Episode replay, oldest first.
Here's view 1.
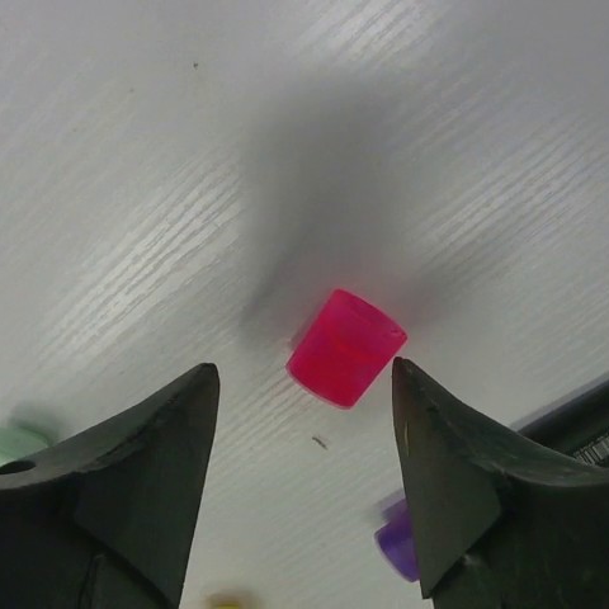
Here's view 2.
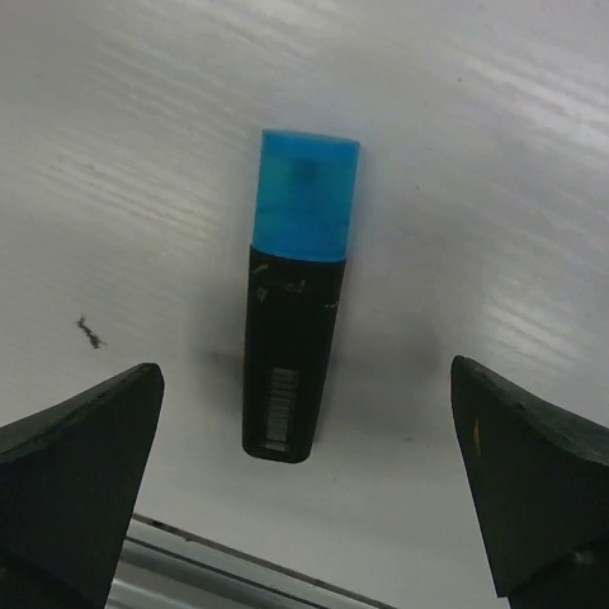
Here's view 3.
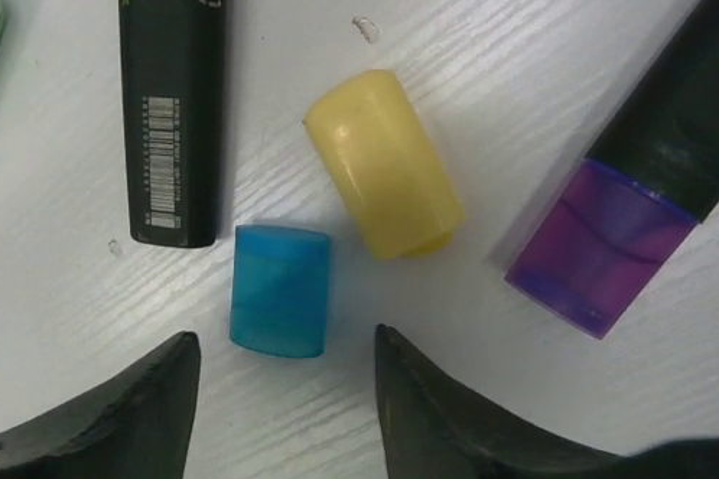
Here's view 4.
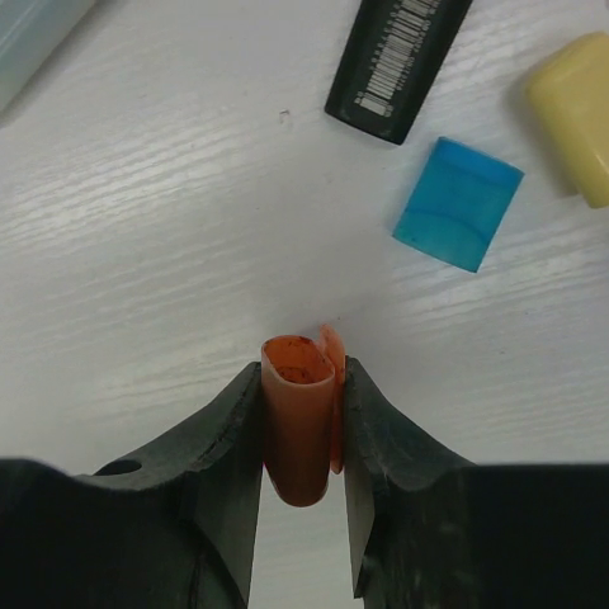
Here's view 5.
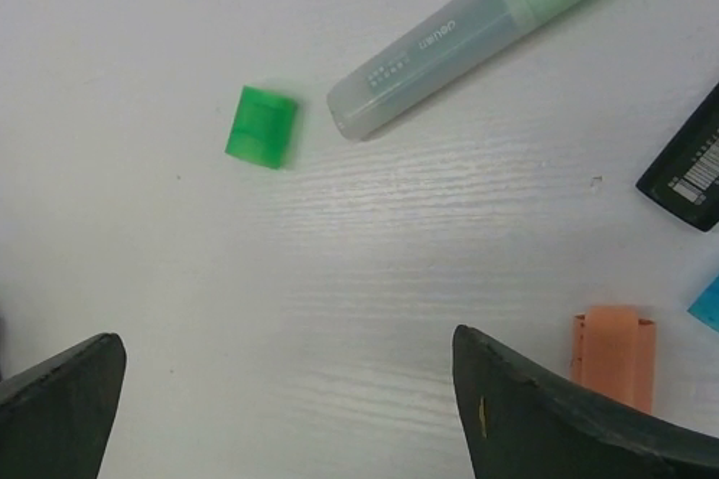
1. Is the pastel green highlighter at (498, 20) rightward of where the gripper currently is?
yes
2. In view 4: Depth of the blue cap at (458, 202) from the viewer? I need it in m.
0.139 metres
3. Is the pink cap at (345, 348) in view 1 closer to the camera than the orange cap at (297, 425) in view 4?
no
